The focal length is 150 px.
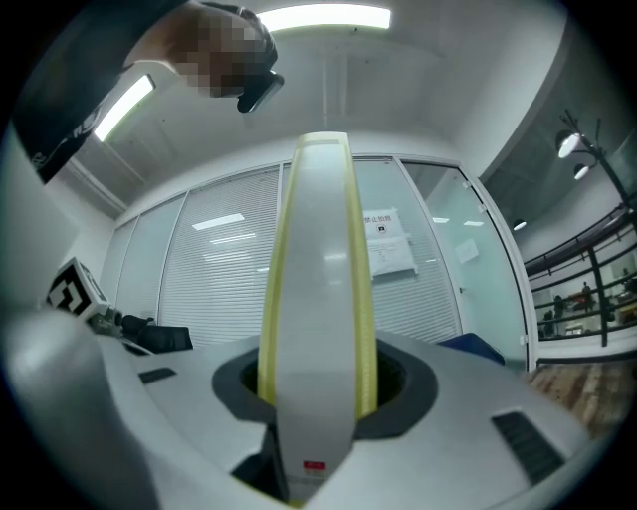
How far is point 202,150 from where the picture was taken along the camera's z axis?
5.122 ft

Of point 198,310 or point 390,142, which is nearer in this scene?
point 198,310

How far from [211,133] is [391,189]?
8.851 feet

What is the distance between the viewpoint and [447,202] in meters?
1.13

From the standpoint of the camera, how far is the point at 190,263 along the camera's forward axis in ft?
3.04

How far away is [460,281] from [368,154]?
52.40 inches

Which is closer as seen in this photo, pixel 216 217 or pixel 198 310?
pixel 198 310

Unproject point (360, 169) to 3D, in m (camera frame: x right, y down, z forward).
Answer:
(0.321, -0.745, 1.204)

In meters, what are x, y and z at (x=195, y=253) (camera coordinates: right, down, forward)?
(-0.997, -0.007, 0.956)

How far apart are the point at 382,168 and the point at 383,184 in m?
0.23

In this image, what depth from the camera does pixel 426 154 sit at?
4.233 feet

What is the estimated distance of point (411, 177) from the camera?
48.40 inches

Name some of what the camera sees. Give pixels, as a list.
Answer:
- strip light (322, 17)

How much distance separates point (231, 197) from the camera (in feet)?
3.77

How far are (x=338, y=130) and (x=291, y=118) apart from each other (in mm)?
779

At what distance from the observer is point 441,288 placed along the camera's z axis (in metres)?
0.80

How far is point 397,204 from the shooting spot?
1.04 meters

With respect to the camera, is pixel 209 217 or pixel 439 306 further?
pixel 209 217
